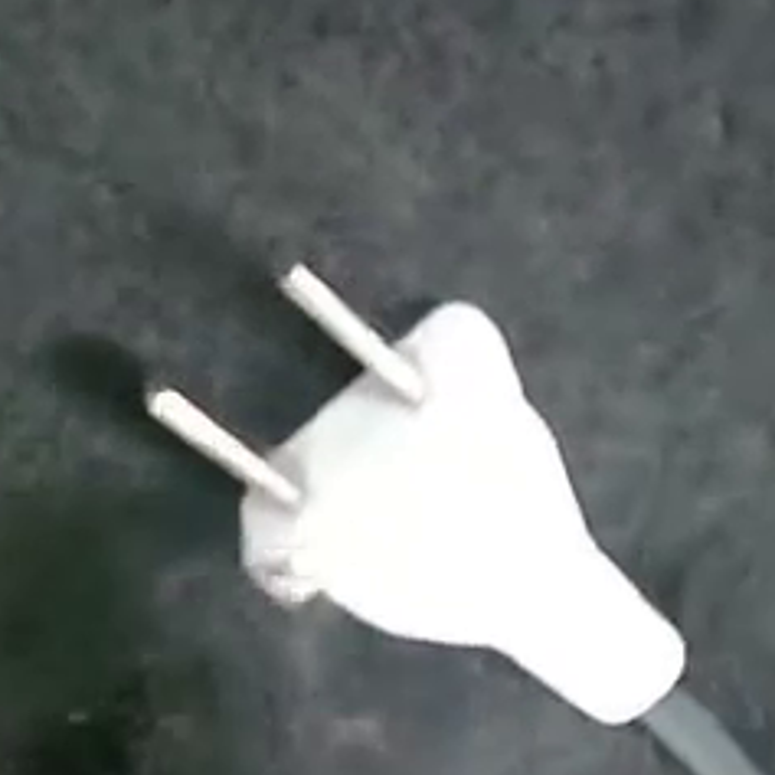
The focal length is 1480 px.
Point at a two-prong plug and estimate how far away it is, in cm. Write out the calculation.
Position in the image: (436, 534)
Opposite edges: (421, 639), (519, 379)
Span in the image = √((519 - 421)² + (639 - 379)²) = 278 px
Real span ≈ 2.3 cm
Distance from the camera = focal length · real span / span in the image = 1480 · 2.3 / 278 = 12.2 cm
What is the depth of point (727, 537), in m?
0.128
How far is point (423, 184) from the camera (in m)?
0.108
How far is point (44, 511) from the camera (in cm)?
11.4
